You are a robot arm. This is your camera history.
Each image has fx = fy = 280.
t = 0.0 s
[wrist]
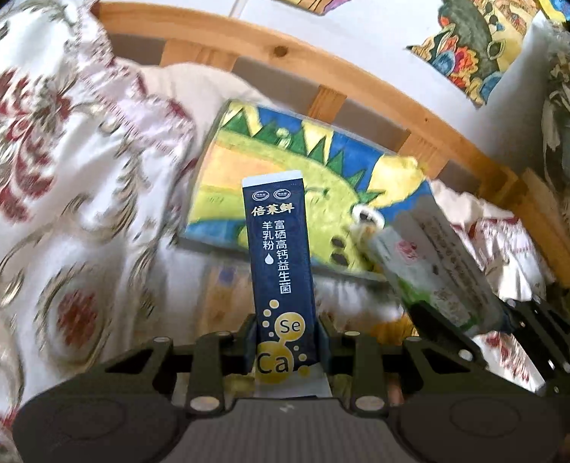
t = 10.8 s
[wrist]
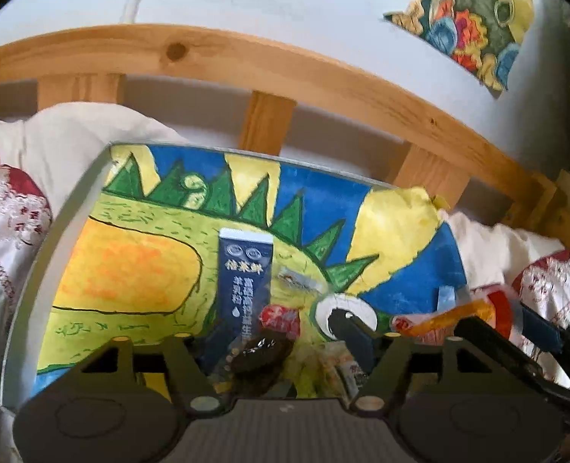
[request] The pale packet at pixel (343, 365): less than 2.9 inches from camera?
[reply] No.
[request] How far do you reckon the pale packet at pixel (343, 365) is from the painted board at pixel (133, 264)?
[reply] 6.6 inches.
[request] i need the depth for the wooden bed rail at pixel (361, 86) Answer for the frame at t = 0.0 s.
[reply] 16.2 inches.
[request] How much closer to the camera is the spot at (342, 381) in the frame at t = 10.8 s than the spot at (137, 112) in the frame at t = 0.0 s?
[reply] 5.2 inches.
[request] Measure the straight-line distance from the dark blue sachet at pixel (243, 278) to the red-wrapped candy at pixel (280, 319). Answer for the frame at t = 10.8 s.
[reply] 1.7 inches.
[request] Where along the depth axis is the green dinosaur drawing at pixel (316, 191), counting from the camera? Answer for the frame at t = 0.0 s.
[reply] 15.2 inches.
